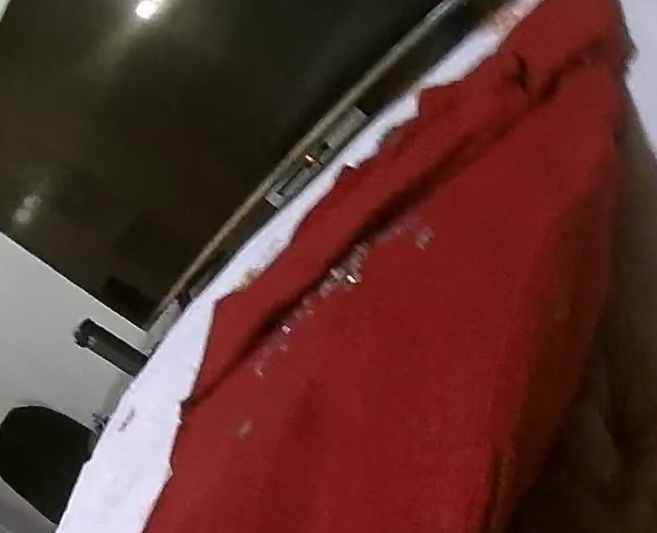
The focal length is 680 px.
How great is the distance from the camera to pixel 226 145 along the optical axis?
1332 millimetres

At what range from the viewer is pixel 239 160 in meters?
1.34

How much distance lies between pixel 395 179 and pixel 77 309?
1.71m

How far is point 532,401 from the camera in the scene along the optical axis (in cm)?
14.4

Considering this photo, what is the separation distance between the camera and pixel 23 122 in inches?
53.17

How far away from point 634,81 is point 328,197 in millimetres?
325

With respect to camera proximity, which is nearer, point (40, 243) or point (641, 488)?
point (641, 488)

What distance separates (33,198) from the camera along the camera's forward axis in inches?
57.70

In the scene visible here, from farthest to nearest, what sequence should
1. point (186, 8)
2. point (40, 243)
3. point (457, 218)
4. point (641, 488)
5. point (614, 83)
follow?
point (40, 243) → point (186, 8) → point (457, 218) → point (614, 83) → point (641, 488)

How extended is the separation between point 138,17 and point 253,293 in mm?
823

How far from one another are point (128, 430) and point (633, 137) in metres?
0.72

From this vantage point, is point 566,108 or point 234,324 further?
point 234,324

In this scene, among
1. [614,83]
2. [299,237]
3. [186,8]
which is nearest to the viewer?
[614,83]

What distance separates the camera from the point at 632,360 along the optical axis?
0.619 ft

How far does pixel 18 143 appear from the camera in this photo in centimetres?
138.3

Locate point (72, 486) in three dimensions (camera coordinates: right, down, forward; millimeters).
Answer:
(-965, 747, 2290)

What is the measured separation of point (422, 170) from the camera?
1.461 feet

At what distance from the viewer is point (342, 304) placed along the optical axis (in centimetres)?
41.9

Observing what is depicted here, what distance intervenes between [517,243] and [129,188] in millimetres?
1251

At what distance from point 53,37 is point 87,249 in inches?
20.20

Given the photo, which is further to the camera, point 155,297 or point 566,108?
point 155,297

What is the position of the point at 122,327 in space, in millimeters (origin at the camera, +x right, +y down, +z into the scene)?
(-587, 151, 1880)

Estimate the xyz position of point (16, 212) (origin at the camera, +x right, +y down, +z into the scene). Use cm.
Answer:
(-73.8, -15.4, 149.5)
